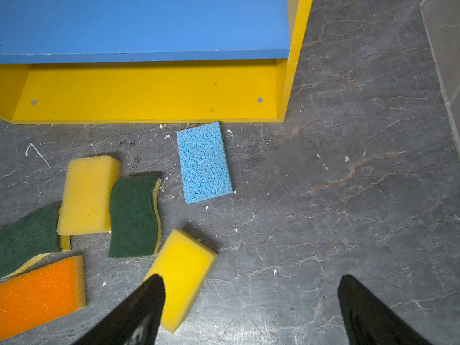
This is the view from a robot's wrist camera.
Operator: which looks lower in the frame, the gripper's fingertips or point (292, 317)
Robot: Point (292, 317) is lower in the frame.
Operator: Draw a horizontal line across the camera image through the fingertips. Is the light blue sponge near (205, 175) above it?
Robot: Yes.
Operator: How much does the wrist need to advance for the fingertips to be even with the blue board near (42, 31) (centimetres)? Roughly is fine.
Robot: I'd say 22 centimetres.
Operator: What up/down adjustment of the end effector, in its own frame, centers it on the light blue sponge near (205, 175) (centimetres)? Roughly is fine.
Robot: You'd move 6 centimetres down.
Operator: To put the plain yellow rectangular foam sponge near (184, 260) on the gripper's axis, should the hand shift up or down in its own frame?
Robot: Move down.
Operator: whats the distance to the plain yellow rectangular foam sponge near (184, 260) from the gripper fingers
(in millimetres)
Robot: About 203 millimetres straight-line.
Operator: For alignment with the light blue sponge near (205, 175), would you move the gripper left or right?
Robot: Hmm, left.
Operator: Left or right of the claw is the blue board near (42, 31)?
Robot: Looks like left.
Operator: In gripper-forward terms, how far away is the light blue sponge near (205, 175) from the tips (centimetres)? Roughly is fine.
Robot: It's 22 centimetres.
